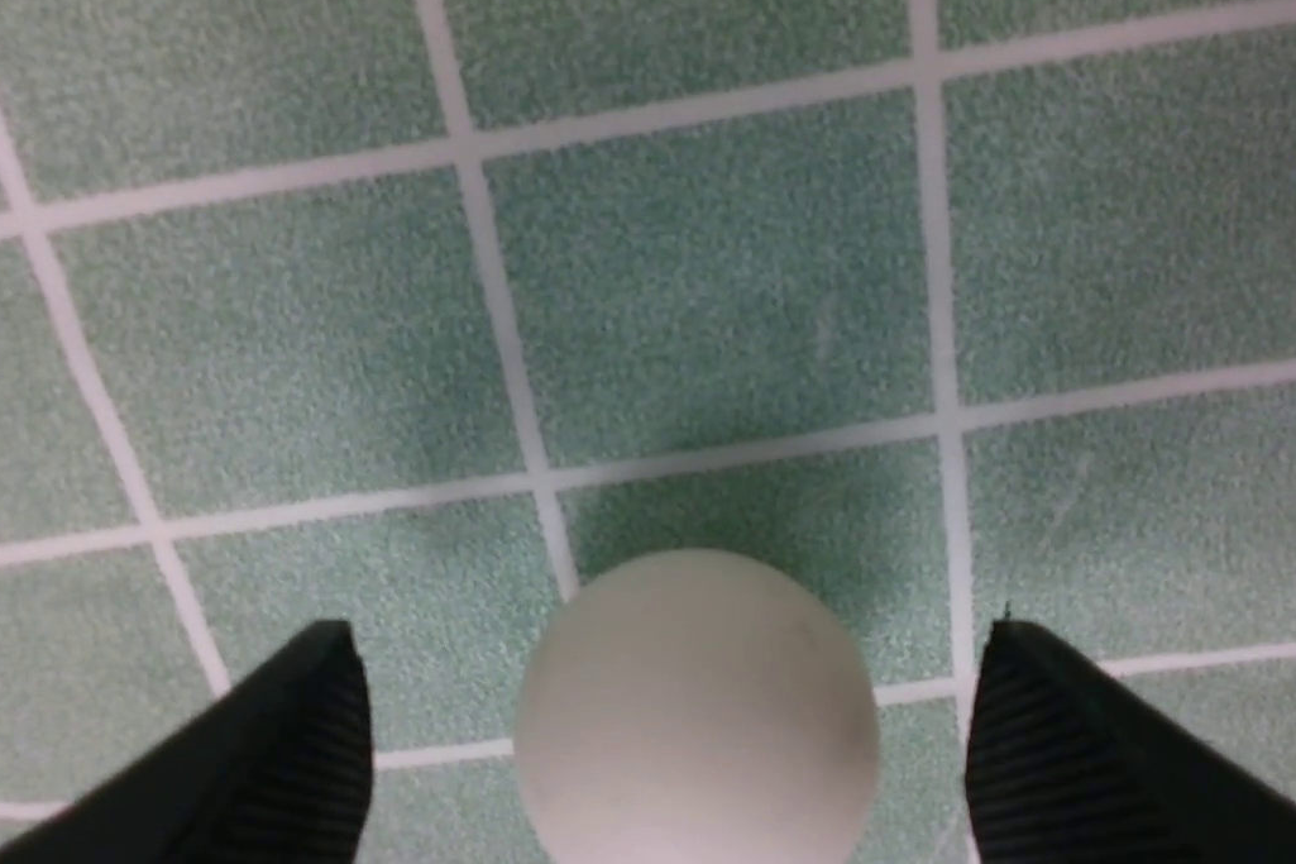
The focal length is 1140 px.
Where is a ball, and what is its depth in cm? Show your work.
Position in the image: (694, 735)
Opposite edges: (517, 706), (874, 706)
Size in pixels = 874 - 517 = 357 px
True size ~ 3.8 cm
Distance from the camera = focal length * true size / size in pixels = 1140 * 3.8 / 357 = 12.1 cm
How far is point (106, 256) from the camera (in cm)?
12.3
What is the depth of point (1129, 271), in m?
0.12
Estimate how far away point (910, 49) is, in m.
0.11
